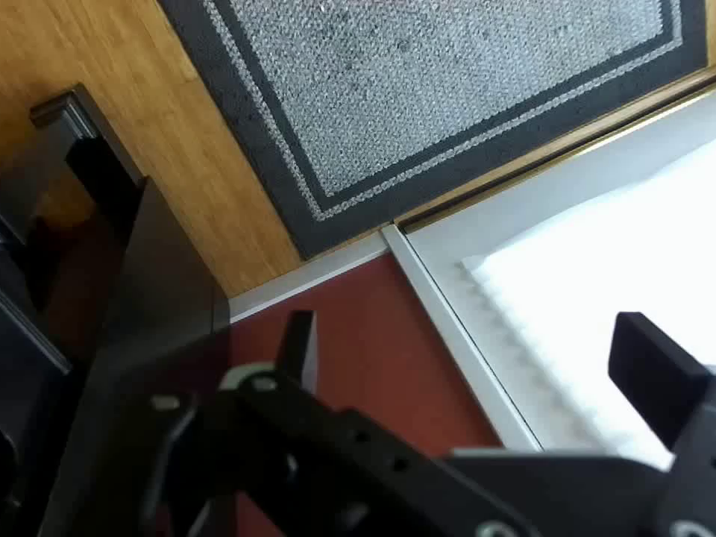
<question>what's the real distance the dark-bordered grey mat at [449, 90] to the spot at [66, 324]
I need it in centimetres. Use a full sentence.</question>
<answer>The straight-line distance between the dark-bordered grey mat at [449, 90] and the spot at [66, 324] is 86.2 cm.</answer>
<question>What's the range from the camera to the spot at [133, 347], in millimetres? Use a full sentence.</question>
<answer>The distance from the camera to the spot at [133, 347] is 738 mm.</answer>
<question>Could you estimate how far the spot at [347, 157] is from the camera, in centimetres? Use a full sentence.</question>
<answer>From the viewpoint of this photo, the spot at [347, 157] is 119.8 cm away.</answer>
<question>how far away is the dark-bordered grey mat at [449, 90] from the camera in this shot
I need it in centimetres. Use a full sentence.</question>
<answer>In camera coordinates, the dark-bordered grey mat at [449, 90] has a depth of 117.1 cm.</answer>
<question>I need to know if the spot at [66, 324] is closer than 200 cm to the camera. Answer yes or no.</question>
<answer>yes</answer>
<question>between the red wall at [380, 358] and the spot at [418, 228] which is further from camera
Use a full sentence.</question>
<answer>Depth comparison of the red wall at [380, 358] and the spot at [418, 228]: the farther is the spot at [418, 228].</answer>
